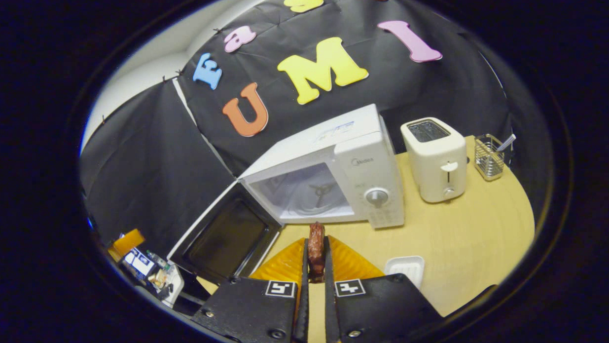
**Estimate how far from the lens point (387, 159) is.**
7.9 inches

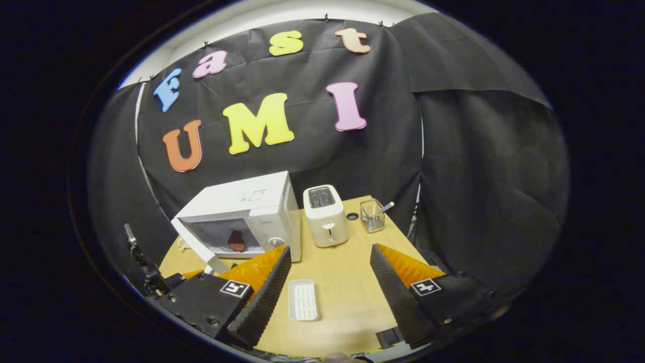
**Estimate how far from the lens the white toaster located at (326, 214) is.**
17.8 inches

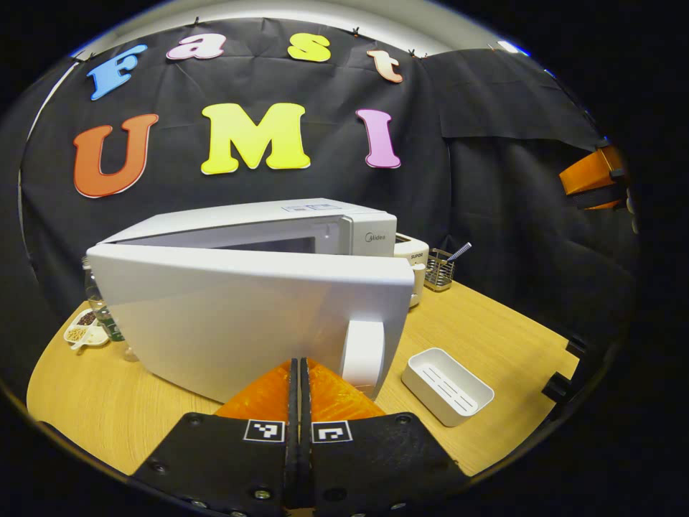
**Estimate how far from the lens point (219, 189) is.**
22.6 inches

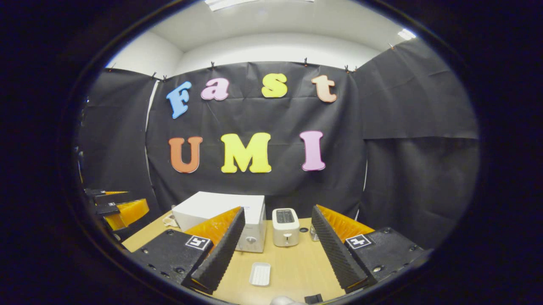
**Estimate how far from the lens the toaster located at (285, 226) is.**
19.6 inches

